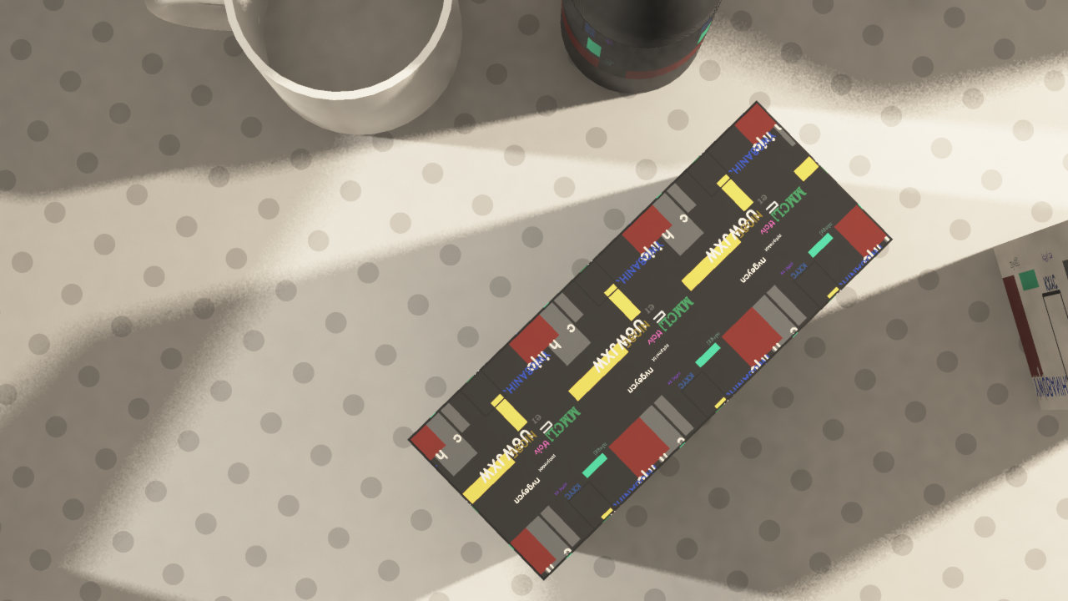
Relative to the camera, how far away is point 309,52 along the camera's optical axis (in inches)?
35.71

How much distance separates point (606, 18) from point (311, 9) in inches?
7.19

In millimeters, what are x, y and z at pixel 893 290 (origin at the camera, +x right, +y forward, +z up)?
(148, 906, 4)

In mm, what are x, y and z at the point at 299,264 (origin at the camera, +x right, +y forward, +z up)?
(-97, 907, 15)

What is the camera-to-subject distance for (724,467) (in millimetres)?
902

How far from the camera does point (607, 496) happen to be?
0.704 meters

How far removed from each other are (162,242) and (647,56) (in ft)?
0.743

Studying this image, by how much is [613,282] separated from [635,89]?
0.209 m

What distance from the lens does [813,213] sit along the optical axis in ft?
2.324

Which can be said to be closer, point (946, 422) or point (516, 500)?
point (516, 500)

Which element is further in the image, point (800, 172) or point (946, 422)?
point (946, 422)

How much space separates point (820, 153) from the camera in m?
0.909

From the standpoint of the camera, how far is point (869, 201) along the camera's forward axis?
908 mm

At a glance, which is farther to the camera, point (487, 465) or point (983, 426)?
point (983, 426)

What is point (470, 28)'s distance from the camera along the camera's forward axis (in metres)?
0.912

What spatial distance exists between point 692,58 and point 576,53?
4.7cm

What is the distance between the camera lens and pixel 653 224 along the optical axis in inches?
27.88

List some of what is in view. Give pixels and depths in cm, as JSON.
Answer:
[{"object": "box", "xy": [650, 340], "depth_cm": 70.6}]
